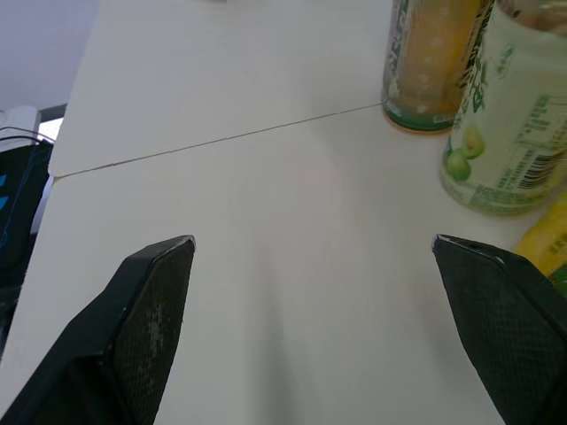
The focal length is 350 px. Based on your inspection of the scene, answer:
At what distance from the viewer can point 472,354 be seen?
0.264 feet

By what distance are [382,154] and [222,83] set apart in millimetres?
167

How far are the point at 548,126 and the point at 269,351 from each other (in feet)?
0.540

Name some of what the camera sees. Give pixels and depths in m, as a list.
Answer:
- green-capped bottle (504, 116): 0.157 m
- tea bottle (424, 62): 0.207 m

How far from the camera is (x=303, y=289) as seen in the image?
19.2 centimetres

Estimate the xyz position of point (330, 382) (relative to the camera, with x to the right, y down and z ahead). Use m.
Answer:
(0.022, 0.079, 0.163)

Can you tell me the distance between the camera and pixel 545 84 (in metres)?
0.137

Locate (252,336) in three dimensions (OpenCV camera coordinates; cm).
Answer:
(-1.7, 6.4, 18.1)

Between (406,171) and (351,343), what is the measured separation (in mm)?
121

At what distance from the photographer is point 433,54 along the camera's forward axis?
201 millimetres

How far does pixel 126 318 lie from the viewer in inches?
2.36

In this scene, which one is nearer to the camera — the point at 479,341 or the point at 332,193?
the point at 479,341

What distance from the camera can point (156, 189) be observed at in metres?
0.255

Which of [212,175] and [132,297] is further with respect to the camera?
[212,175]

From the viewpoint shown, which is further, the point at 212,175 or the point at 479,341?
the point at 212,175

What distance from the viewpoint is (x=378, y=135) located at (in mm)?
256

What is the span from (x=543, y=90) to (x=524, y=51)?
1.8 cm

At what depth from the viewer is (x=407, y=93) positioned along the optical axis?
22.9 centimetres
